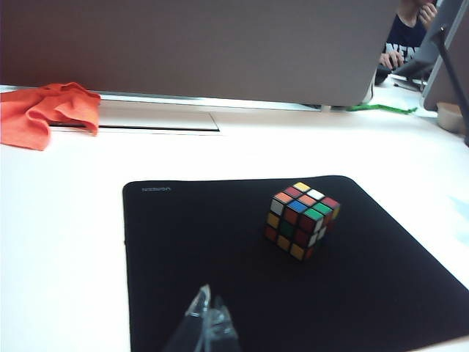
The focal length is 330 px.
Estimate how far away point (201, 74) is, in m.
0.70
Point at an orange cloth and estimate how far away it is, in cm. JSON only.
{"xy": [26, 110], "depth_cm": 54.6}
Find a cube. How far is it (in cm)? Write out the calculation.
Location: (302, 215)
Opposite edges: (281, 249), (315, 189)
Size in the image = √((315 − 281)² + (249 − 189)²) = 69 px
True size ≈ 7.9 cm
Distance = focal length × true size ÷ size in the image = 330 × 7.9 ÷ 69 = 37.8 cm
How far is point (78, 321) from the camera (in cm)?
27.0
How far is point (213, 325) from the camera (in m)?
0.28
